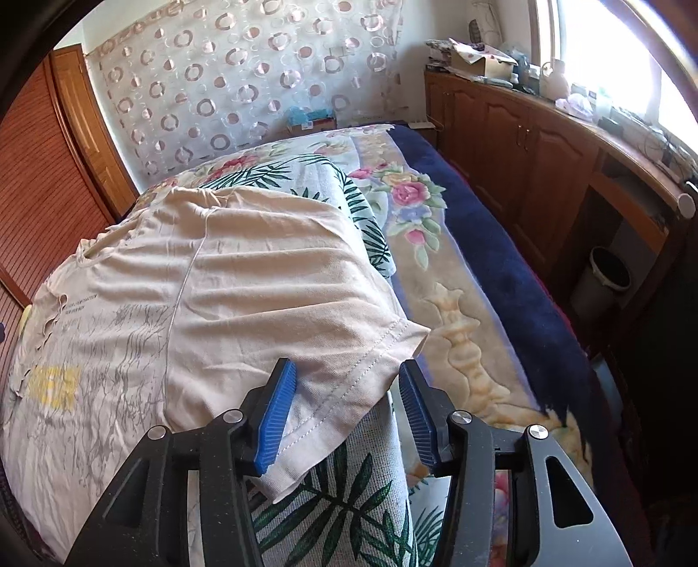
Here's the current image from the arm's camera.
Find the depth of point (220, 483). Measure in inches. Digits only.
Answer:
2.0
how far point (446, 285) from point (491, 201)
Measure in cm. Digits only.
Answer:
107.3
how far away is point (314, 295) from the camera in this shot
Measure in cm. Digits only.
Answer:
15.2
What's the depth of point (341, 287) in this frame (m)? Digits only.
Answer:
0.153
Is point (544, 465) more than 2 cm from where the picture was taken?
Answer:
Yes.
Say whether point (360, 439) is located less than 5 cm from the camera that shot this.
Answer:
No.
